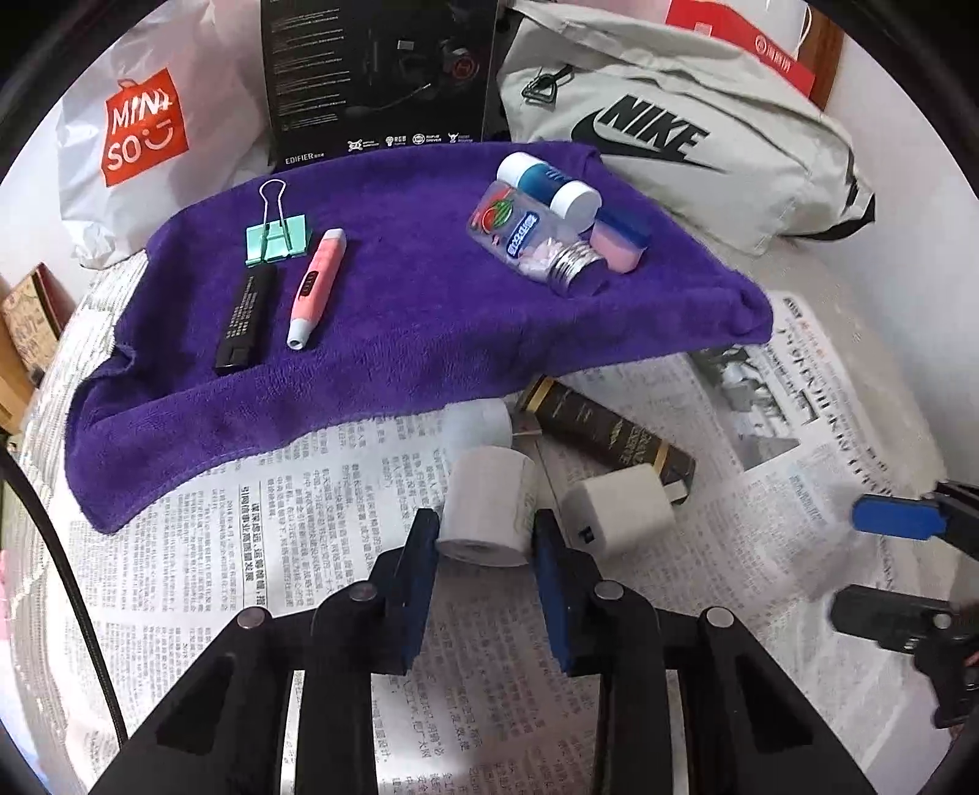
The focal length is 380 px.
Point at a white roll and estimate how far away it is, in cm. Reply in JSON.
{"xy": [487, 517], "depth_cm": 10.2}
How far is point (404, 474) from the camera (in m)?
0.137
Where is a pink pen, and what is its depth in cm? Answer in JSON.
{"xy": [317, 282], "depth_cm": 16.0}
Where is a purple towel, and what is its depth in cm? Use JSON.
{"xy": [487, 321], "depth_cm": 12.8}
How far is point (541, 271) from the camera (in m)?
0.179
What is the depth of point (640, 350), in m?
0.168
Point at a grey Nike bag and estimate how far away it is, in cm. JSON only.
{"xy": [705, 158], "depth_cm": 21.8}
